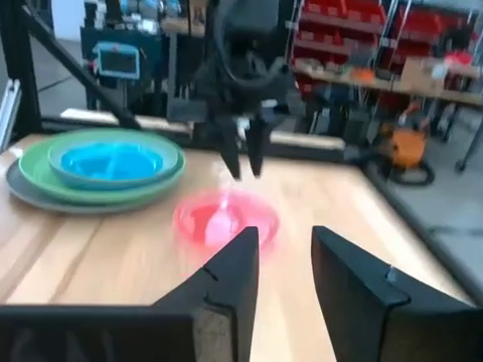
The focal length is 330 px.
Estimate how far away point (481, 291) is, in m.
0.418
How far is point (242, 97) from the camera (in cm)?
39.0
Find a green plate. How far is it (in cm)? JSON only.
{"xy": [36, 171], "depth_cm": 48.6}
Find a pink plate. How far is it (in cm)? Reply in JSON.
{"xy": [213, 215], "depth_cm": 50.6}
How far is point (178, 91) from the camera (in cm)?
289.0
